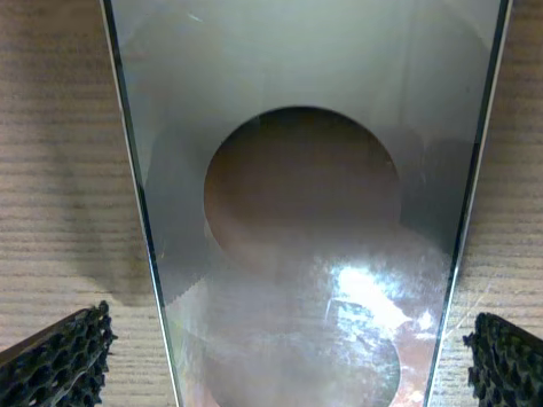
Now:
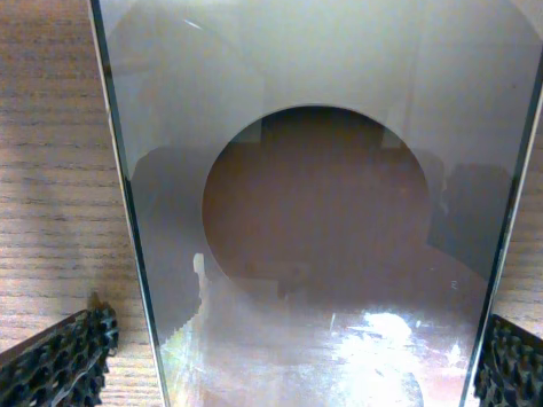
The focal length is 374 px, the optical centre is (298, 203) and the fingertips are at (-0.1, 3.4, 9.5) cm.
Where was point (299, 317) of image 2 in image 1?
[290, 291]
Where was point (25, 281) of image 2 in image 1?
[46, 262]
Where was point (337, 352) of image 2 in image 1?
[323, 321]
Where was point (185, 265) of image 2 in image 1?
[188, 246]
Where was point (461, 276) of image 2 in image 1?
[428, 252]
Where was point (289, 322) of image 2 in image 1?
[281, 296]
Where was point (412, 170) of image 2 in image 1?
[385, 163]
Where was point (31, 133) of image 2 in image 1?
[52, 131]
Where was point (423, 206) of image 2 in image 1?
[395, 197]
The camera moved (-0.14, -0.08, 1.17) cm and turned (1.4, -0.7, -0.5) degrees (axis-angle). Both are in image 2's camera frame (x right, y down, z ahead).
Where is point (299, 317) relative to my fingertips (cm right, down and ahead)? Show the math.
In image 1: (290, 291)
Lens distortion: small
Corrected for the turn = (290, 291) rotated by (-1.4, 0.7, 0.5) degrees = (294, 301)
Disparity in y = 301 - 317 = -16 px
Pixels from centre = 301 - 203 = 98 px
Depth = (focal length * move down - pixels from centre * move ahead) / disparity = (374 * (-0.08) - 98 * 1.17) / (-16) = (-29.92 - 114.66) / (-16) = -144.58 / (-16) = 9.0 cm
Right of the camera = (x - centre x) * depth / focal length = (299 - 298) * 9.0 / 374 = 0.0 cm
Down from the camera = (y - centre y) * depth / focal length = (317 - 203) * 9.0 / 374 = 2.7 cm
Offset = (right, down, depth) - fingertips = (0.0, 2.7, 9.0) - (-0.1, 3.4, 9.5) = (0.1, -0.7, -0.5) cm
Is that point where the fingertips would close? yes
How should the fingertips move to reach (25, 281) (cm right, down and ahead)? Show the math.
In image 1: (46, 262)
Lens distortion: small
Corrected for the turn = (46, 262) rotated by (-1.4, 0.7, 0.5) degrees = (51, 269)
Disparity in x = 51 - 25 = 26 px
Pixels from centre = 51 - 298 = -247 px
Depth = (focal length * move right - pixels from centre * move ahead) / disparity = (374 * (-0.14) - (-247) * 1.17) / 26 = (-52.36 - (-288.99)) / 26 = 236.63 / 26 = 9.1 cm
Right of the camera = (x - centre x) * depth / focal length = (25 - 298) * 9.1 / 374 = -6.6 cm
Down from the camera = (y - centre y) * depth / focal length = (281 - 203) * 9.1 / 374 = 1.9 cm
Offset = (right, down, depth) - fingertips = (-6.6, 1.9, 9.1) - (-0.1, 3.4, 9.5) = (-6.5, -1.5, -0.4) cm
Is that point where the fingertips would close? no
